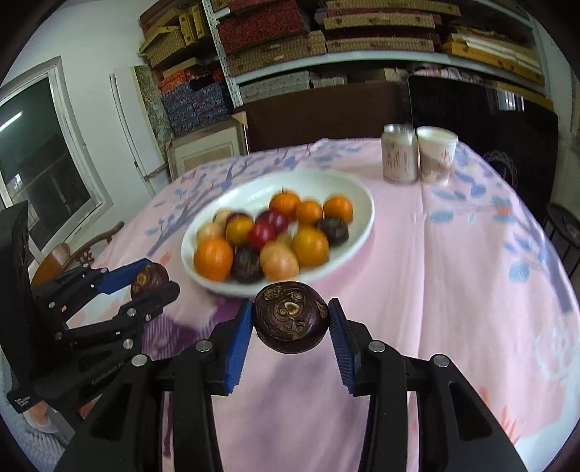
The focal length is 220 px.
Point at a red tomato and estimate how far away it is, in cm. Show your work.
Location: (262, 231)
Edge pixels: (249, 246), (270, 224)
Size in the image = √((270 - 249)² + (246 - 224)²) = 30 px
Physical size ≈ 3.2 cm
Depth = focal length × physical size / size in the image = 220 × 3.2 / 30 = 23.5 cm
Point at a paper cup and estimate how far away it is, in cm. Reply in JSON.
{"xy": [438, 143], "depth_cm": 25.6}
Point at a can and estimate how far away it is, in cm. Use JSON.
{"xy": [399, 145], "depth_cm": 29.5}
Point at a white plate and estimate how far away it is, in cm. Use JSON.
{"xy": [250, 197], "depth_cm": 37.5}
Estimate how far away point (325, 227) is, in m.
0.246
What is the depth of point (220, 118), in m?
1.212
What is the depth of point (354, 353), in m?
0.074
